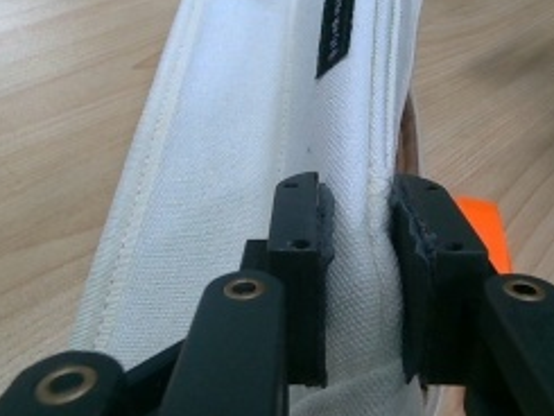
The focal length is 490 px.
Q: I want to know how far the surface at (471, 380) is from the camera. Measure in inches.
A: 3.1 in.
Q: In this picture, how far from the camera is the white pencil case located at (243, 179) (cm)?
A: 19.0 cm or so.
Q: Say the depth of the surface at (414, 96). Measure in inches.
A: Looks like 10.0 in.
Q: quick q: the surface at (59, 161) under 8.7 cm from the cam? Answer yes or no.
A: no
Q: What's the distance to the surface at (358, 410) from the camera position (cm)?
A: The depth is 9.4 cm.
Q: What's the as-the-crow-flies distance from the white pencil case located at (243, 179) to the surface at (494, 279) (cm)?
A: Best guess: 12.6 cm.
